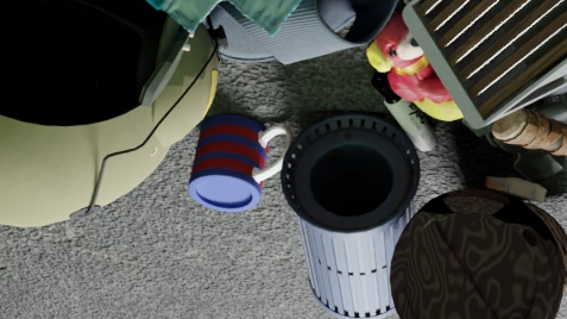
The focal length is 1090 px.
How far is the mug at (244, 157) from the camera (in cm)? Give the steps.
Opposite edges: (248, 115), (228, 212)
Real span ~ 10.4 cm
Apparent span = sqrt((248 - 228)**2 + (212 - 115)**2) = 99 px
Distance = focal length * real span / apparent span = 1090 * 10.4 / 99 = 114.5 cm
